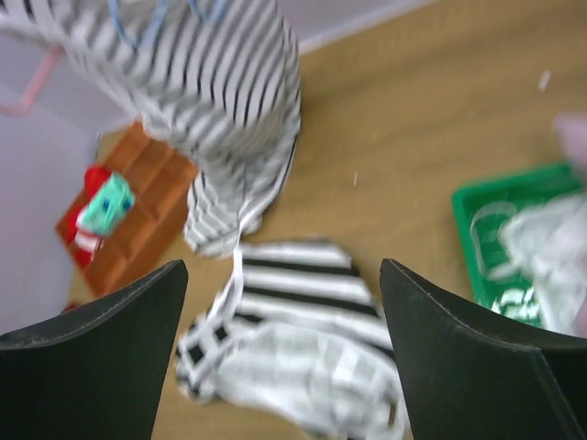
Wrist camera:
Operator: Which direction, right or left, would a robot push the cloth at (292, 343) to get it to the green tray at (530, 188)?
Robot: right
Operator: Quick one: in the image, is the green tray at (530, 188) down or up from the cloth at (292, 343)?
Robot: up
